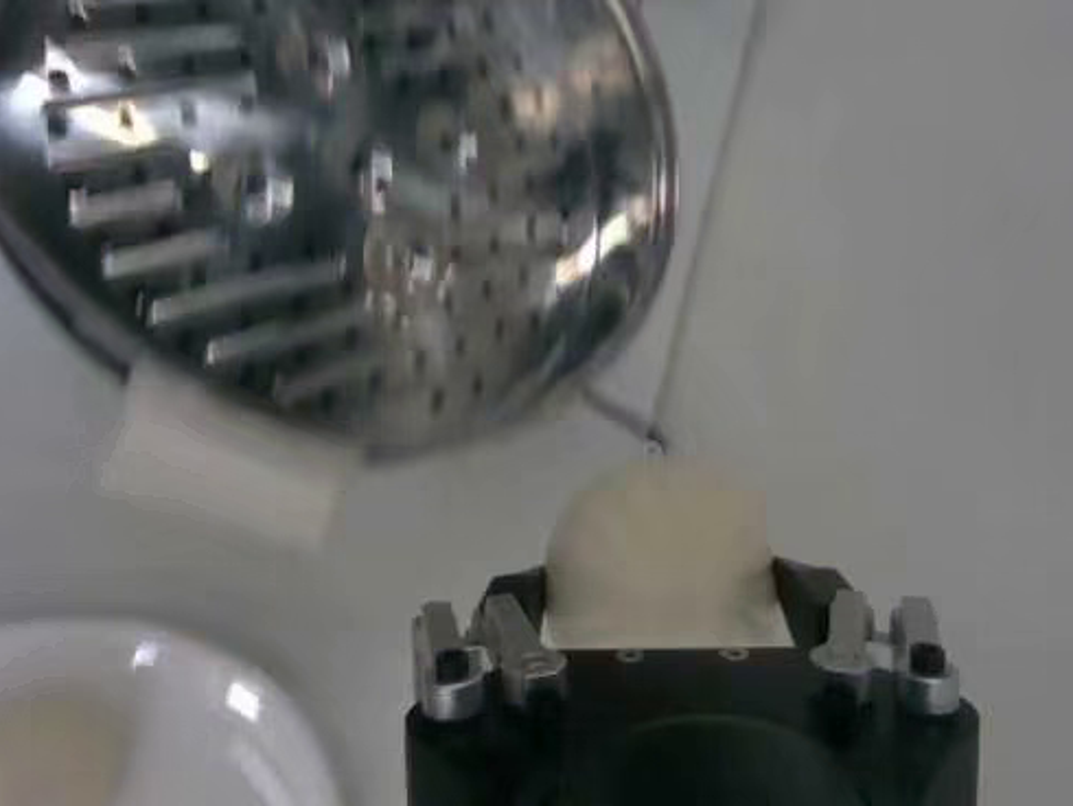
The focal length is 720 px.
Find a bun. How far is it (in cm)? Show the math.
Position in the image: (660, 555)
Edge pixels: (546, 555), (769, 550)
Span in pixels = sqrt((769 - 546)^2 + (555 - 550)^2) = 223 px
Actual span ≈ 7.1 cm
Distance = focal length * actual span / span in pixels = 720 * 7.1 / 223 = 22.9 cm
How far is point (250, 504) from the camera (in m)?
0.28
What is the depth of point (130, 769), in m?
0.39
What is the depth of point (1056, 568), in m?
0.36
